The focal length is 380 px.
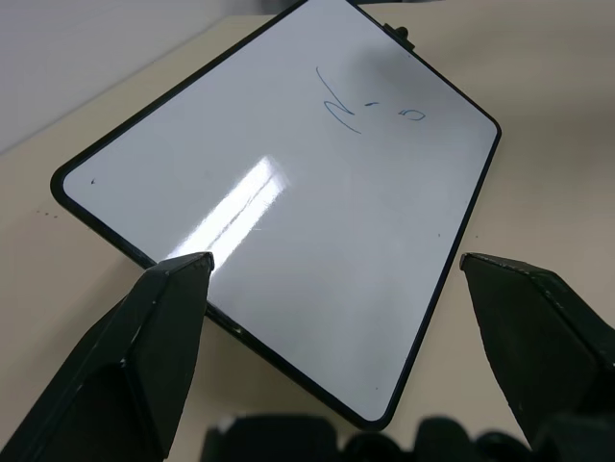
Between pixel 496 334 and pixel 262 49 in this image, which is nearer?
pixel 496 334

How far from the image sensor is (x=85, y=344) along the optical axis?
6.2 centimetres

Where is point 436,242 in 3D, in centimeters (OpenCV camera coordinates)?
(8.1, 0.5, 23.6)

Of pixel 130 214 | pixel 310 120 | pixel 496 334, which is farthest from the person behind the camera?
pixel 310 120

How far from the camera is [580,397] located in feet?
0.202

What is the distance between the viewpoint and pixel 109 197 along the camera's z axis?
169mm

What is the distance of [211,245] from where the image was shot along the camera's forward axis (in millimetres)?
179

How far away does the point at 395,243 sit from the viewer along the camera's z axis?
0.738ft

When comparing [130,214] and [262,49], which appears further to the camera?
[262,49]

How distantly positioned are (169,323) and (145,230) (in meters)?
0.109

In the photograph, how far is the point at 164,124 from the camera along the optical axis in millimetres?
193

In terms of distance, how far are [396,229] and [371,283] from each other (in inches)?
1.65

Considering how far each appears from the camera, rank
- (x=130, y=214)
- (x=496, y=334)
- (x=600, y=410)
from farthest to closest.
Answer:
1. (x=130, y=214)
2. (x=496, y=334)
3. (x=600, y=410)

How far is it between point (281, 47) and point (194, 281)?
212 mm

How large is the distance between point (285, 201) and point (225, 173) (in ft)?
0.115

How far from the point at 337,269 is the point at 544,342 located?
5.33 inches

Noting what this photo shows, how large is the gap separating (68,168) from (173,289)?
5.07 inches

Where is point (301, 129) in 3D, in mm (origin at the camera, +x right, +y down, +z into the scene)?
(-4, -64, 232)

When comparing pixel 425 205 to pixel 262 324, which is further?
pixel 425 205

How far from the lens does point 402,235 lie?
0.229 metres

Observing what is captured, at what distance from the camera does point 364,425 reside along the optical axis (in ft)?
0.576

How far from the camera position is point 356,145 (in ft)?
0.810

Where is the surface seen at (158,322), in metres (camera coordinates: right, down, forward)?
(-0.027, 0.016, 0.068)
